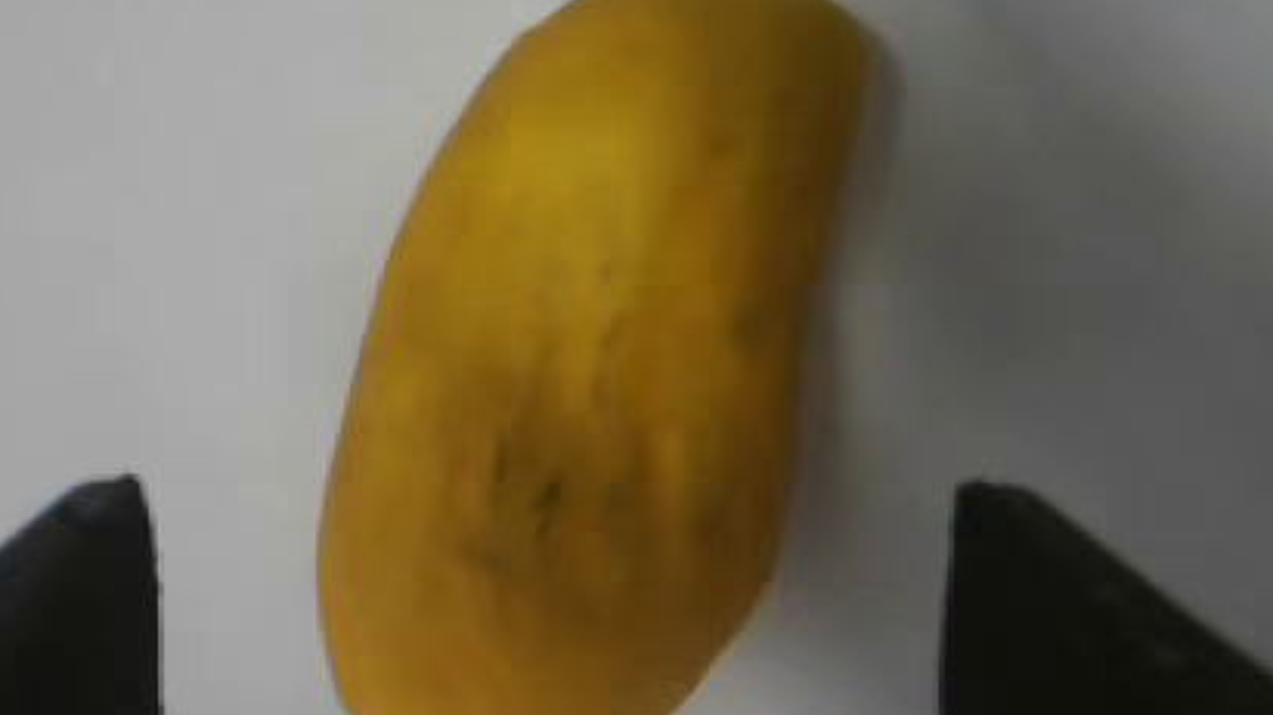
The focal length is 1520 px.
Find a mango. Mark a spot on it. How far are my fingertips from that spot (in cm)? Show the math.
Where the fingertips would meet: pixel (548, 601), depth ≈ 12.0 cm
Mango: pixel (586, 366), depth ≈ 19.4 cm
Ahead = object depth − fingertip depth = 19.4 − 12.0 = 7.4 cm
Right of the fingertips ≈ 0.6 cm
Down from the fingertips ≈ -1.0 cm
Total distance = √(ahead² + right² + down²) = √(7.4² + 0.6² + (-1.0)²) = 7.5 cm
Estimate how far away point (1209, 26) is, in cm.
22.5
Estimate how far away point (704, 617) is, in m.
0.201
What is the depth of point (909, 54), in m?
0.234
